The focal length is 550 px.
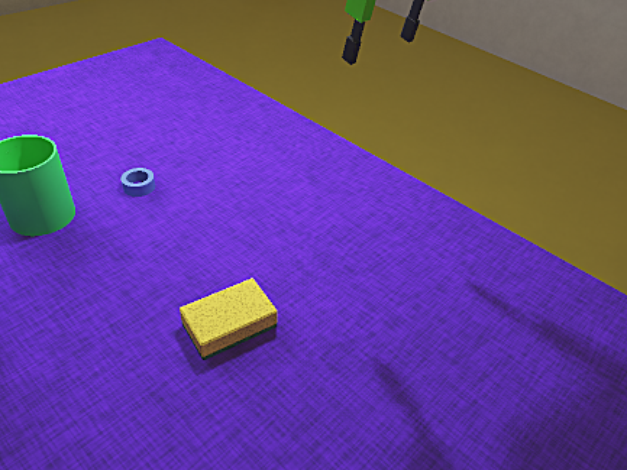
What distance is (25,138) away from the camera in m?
0.737

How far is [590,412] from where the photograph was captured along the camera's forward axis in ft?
1.920

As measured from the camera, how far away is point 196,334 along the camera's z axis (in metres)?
0.601

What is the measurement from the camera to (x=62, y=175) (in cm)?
73.7

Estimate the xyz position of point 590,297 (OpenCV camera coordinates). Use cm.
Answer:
(36.4, 8.2, 71.2)

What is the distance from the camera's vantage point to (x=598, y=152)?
2.114 metres

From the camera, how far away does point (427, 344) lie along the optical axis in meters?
0.642

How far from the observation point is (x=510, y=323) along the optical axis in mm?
672

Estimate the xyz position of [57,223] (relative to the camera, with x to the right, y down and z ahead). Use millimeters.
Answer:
(-347, -15, 749)

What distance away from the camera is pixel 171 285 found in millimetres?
691

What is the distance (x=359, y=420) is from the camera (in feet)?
1.859

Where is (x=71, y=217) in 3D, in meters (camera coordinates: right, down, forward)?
(-0.337, -0.024, 0.771)
